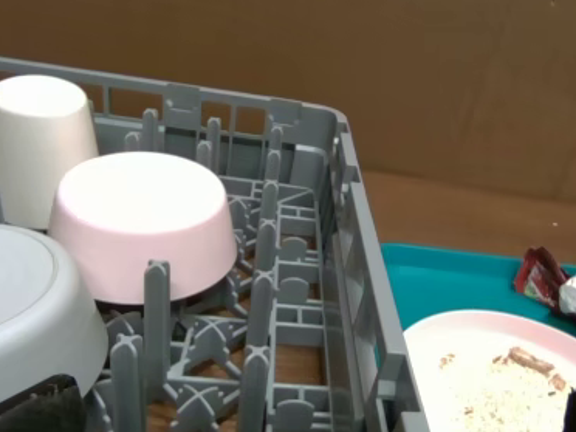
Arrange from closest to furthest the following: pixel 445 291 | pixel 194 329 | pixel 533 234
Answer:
pixel 194 329 < pixel 445 291 < pixel 533 234

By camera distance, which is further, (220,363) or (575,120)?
(575,120)

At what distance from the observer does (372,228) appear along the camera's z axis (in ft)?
0.94

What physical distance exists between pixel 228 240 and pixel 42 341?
0.422ft

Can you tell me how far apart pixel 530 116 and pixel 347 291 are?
0.41 metres

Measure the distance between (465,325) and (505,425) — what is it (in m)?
0.07

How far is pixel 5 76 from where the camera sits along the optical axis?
48.4 cm

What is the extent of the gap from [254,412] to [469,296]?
26.3cm

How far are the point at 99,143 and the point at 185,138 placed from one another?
0.08 m

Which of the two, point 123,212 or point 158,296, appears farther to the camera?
point 123,212

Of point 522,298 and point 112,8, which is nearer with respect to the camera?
point 522,298

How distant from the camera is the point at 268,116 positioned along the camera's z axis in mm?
479

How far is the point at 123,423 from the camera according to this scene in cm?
22.4

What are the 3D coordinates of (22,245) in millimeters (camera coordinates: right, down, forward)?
(-126, 14, 249)

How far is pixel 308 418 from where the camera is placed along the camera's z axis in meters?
0.27

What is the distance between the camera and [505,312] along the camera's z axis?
15.78 inches

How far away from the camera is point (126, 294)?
285mm

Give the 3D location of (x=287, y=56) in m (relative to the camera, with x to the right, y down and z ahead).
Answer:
(0.000, -0.176, 0.561)

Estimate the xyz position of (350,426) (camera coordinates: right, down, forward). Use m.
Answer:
(0.030, 0.099, 0.232)

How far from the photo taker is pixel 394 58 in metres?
0.55

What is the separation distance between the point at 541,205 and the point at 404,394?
492 millimetres

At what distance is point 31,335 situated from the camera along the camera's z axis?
21.1 cm

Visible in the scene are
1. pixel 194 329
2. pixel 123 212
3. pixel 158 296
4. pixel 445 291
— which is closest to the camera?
pixel 158 296
